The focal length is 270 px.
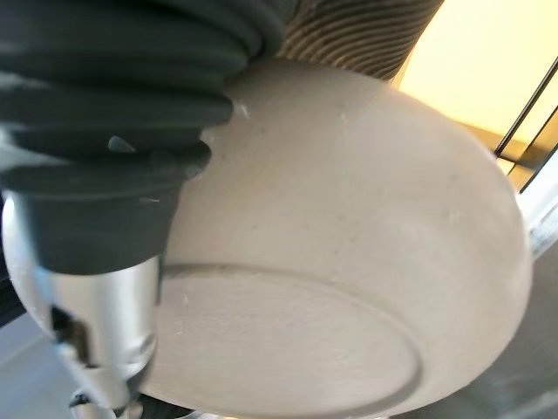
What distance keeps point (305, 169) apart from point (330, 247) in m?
0.024

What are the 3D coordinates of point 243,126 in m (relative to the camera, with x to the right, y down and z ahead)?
(-0.006, -0.025, 0.071)

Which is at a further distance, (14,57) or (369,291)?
(369,291)

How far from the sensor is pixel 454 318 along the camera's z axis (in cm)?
9.5

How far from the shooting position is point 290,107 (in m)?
0.070

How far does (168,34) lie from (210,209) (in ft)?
0.139

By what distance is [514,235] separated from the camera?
0.089 meters

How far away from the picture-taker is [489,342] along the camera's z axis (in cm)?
10.4

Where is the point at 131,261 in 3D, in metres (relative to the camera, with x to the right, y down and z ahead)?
(-0.029, 0.008, 0.060)

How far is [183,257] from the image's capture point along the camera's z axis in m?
0.084

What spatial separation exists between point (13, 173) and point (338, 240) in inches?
2.90

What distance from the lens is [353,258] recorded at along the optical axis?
8.3 cm

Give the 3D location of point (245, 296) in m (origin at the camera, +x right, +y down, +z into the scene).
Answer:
(-0.007, 0.025, 0.094)

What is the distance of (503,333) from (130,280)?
130 mm

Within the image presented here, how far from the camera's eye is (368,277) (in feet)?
0.282

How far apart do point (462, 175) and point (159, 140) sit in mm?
81

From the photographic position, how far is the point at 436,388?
12.0 centimetres

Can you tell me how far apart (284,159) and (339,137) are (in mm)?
15

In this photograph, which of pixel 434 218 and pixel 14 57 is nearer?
pixel 14 57

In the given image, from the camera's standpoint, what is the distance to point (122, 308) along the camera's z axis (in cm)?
6.3
